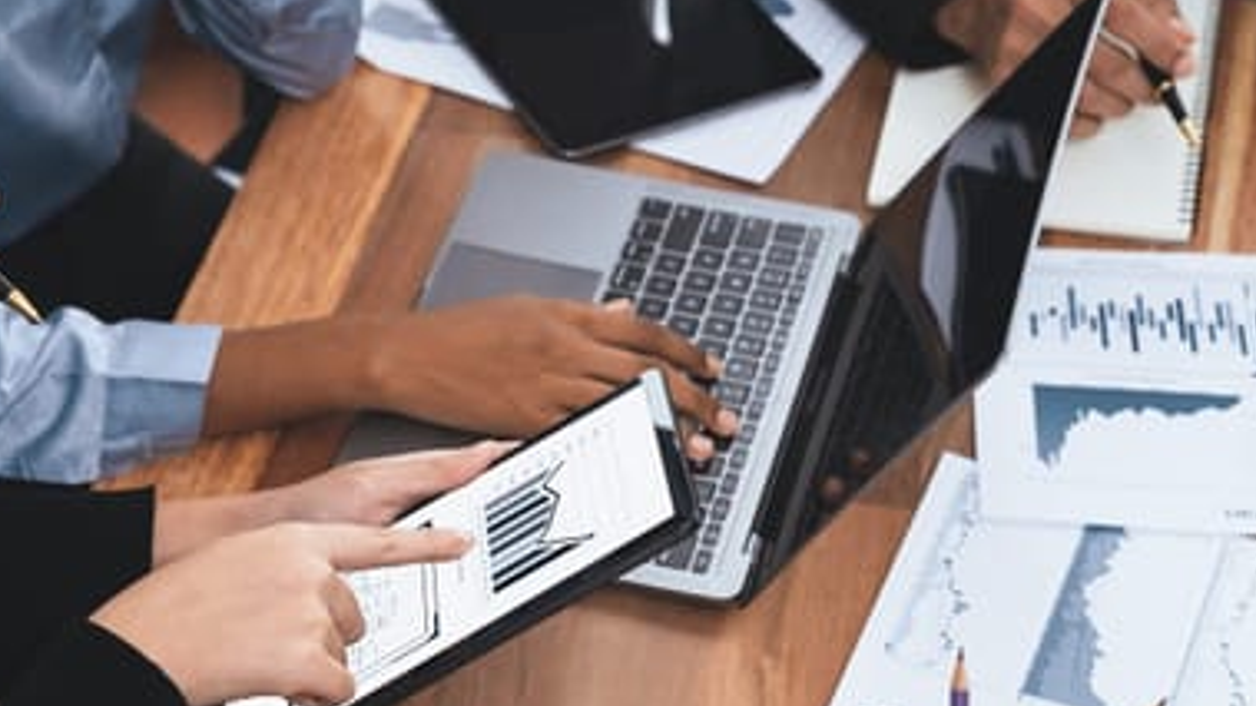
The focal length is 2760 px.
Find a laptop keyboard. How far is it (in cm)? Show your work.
Pixel: (724, 319)
Opposite edges: (714, 561), (717, 210)
Span in pixels = √((717 - 714)² + (561 - 210)²) = 351 px
Real span ≈ 16.6 cm
Depth = focal length × real span / span in pixels = 2760 × 16.6 / 351 = 130.5 cm
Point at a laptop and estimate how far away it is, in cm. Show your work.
Pixel: (780, 303)
Opposite edges: (349, 435), (1038, 223)
Span in pixels = √((1038 - 349)² + (435 - 223)²) = 721 px
Real span ≈ 32.4 cm
Depth = focal length × real span / span in pixels = 2760 × 32.4 / 721 = 124.0 cm
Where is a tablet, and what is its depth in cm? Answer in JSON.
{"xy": [495, 585], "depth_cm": 113.0}
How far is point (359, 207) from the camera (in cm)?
137.2
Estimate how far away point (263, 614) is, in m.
1.118
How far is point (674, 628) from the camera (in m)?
1.203
